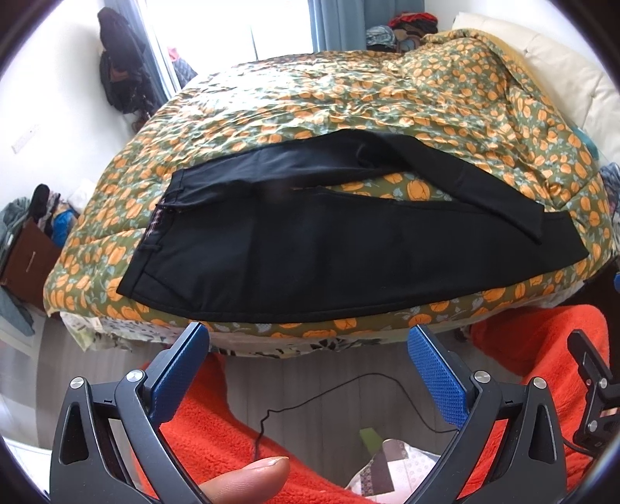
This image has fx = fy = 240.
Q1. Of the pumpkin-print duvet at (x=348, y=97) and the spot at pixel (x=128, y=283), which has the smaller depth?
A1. the spot at pixel (x=128, y=283)

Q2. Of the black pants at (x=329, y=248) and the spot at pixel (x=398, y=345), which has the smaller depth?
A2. the black pants at (x=329, y=248)

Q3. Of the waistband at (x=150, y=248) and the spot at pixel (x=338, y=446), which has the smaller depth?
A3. the waistband at (x=150, y=248)

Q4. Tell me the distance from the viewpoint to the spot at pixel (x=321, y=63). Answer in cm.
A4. 101 cm

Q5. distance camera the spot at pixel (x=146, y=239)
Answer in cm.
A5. 36 cm

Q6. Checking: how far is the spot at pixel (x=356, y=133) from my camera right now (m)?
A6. 0.45 m

